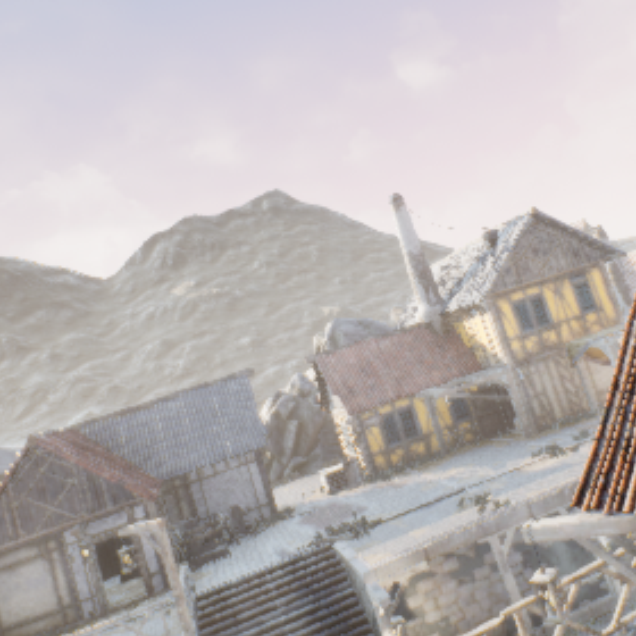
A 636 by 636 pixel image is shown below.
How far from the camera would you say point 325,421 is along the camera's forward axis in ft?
134

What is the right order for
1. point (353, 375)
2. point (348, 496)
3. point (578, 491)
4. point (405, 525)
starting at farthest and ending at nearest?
point (353, 375), point (348, 496), point (405, 525), point (578, 491)

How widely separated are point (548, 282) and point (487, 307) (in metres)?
3.03

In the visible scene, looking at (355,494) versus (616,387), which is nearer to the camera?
(616,387)

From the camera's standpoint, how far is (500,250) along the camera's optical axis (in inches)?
1216

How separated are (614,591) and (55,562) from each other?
16.8 meters

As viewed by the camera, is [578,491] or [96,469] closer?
[578,491]

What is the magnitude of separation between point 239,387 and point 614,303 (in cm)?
1674

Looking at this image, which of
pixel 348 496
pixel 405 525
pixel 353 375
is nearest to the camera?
pixel 405 525

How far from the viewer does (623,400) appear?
9.00 meters

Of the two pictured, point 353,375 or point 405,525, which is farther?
point 353,375

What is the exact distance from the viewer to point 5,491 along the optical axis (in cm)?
2386

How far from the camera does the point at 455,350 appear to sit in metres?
33.7

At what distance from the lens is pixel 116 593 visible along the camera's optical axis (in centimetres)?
2675

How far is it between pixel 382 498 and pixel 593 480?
19.4 m

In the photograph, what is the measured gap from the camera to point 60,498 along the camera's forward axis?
24.1 metres

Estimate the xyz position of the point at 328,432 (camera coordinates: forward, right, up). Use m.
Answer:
(40.53, 0.68, -6.07)

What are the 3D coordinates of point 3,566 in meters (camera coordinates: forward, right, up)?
(23.90, -9.62, -7.53)

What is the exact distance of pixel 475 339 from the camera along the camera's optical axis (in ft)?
107

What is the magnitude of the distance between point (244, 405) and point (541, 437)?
483 inches

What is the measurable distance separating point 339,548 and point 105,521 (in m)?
7.68

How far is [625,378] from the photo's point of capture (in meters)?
9.23

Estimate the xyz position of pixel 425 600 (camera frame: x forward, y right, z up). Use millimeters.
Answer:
(19894, 2918, -7358)
